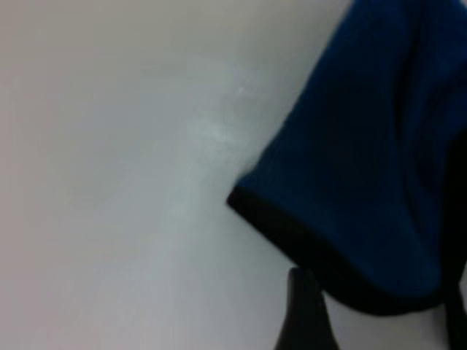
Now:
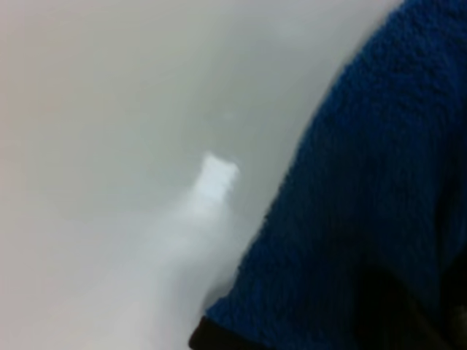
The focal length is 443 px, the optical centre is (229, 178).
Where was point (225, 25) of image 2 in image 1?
out of view
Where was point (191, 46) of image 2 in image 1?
out of view
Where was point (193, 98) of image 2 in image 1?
out of view
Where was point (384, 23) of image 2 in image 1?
out of view
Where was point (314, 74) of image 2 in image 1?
out of view
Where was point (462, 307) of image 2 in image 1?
on the gripper
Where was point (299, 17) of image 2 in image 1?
out of view
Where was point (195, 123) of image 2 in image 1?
out of view
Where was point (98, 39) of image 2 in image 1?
out of view
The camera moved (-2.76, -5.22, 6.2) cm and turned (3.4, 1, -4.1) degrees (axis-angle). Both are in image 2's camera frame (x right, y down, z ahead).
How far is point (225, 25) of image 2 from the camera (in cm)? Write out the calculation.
Match in image 1: out of view, so can't triangulate
Depth by eye ≈ 12.7 cm
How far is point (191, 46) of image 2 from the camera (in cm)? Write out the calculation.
Match in image 1: out of view, so can't triangulate
Depth by eye ≈ 12.7 cm
